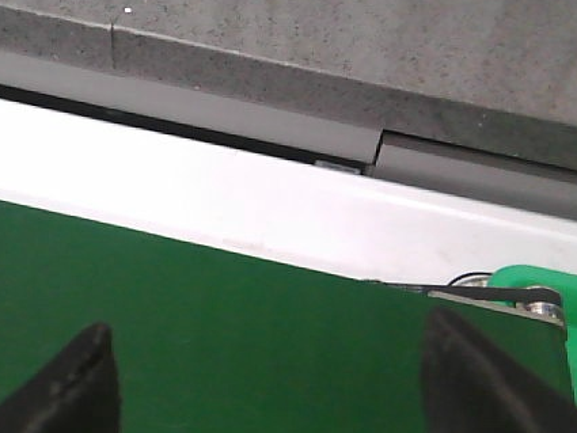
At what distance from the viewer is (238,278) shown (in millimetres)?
375

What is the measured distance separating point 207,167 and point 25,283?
21.6 cm

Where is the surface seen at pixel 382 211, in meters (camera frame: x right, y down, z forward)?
(0.074, -0.004, 0.533)

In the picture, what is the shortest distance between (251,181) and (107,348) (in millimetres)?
436

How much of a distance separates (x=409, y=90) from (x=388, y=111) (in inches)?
0.92

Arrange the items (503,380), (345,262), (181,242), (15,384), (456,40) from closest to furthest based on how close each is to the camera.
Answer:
(503,380), (15,384), (181,242), (345,262), (456,40)

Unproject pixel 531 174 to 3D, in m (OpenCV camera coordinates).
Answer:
(0.194, -0.034, 0.543)

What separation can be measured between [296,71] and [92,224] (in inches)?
7.73

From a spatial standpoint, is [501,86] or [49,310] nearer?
[49,310]

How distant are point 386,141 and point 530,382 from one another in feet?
1.528

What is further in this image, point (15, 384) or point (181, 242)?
point (181, 242)

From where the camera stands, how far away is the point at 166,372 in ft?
1.081

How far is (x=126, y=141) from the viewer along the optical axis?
552 millimetres

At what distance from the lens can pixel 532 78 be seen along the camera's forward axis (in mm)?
525

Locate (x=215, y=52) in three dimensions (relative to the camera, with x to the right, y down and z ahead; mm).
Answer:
(-55, -123, 494)

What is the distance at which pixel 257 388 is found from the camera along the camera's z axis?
331 millimetres

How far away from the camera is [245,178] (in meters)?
0.538

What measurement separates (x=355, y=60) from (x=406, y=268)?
16.1 centimetres

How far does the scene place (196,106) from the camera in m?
0.539

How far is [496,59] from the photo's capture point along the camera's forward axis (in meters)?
0.540

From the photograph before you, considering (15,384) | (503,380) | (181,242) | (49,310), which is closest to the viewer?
(503,380)

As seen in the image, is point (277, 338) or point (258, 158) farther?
point (258, 158)

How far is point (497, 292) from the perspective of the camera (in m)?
0.403
